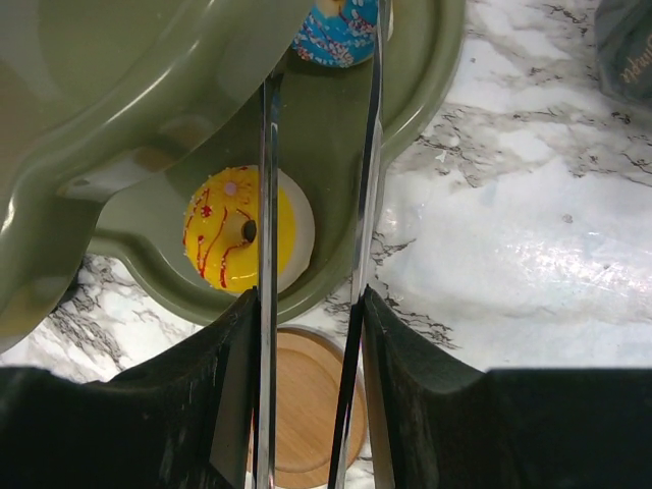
How far is the surface at <619, 118> from where the picture was taken in meters? A rough figure will do.
=> 0.18 metres
How far is the surface at <339, 168> from where the picture was taken in meters? A rough figure will do.
=> 0.21 metres
How far is the surface at <559, 168> from where the picture was taken in meters? A rough figure will do.
=> 0.19 metres
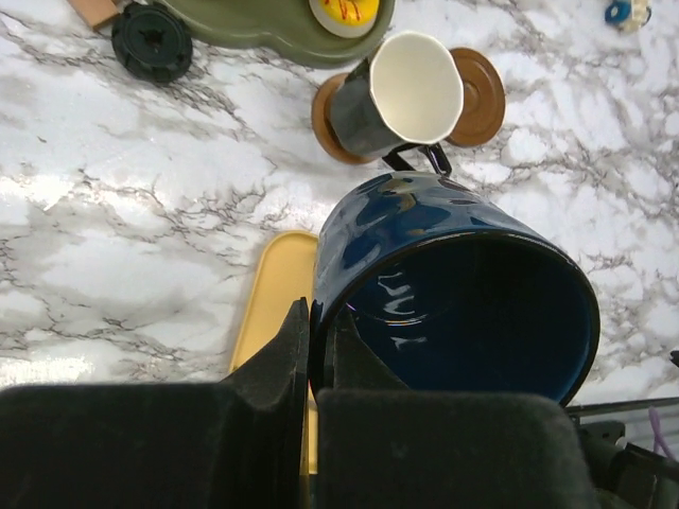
How far is the surface at <626, 259> from where the picture was taken in meters? A rough figure will do.
=> 0.61 metres
How far is the surface at <350, 29> from where the picture was taken in meters? A rough figure will do.
=> 0.39 metres
How far is the surface at <232, 345> from where the picture was taken in meters? A rough figure will do.
=> 0.38 metres
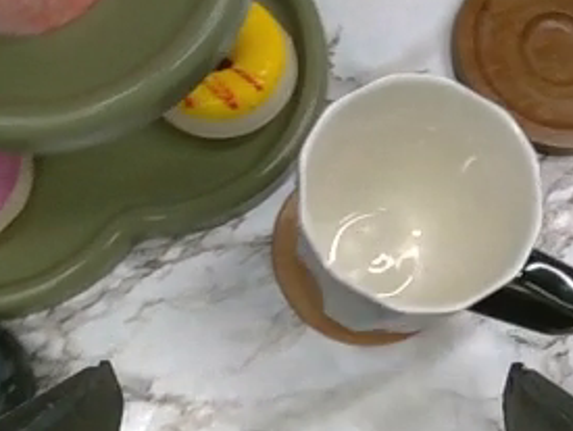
How far is the surface at <226, 207> from where the picture was taken in meters? A rough figure will do.
=> 0.38 metres
How far is the surface at <253, 138> from where the picture was taken in meters? A rough figure will do.
=> 0.39 metres
How far is the surface at <444, 98> from where the picture was taken in meters? A rough figure will do.
=> 0.28 metres
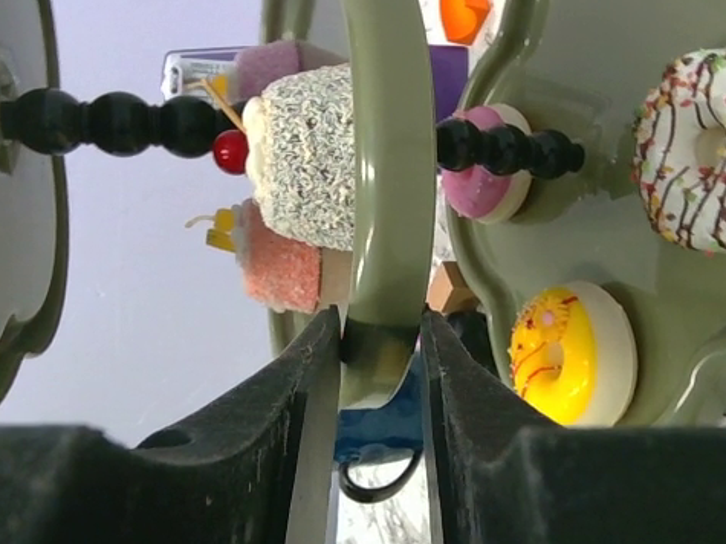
How far is the surface at <477, 335> from where the picture was taken in meters? A rough figure will do.
=> 0.35 metres
How far is the surface at <144, 60> from where the picture was taken in meters? A rough figure will do.
=> 0.60 metres
How far is the surface at <185, 330> from where the picture was taken in meters? A rough figure will do.
=> 0.66 metres
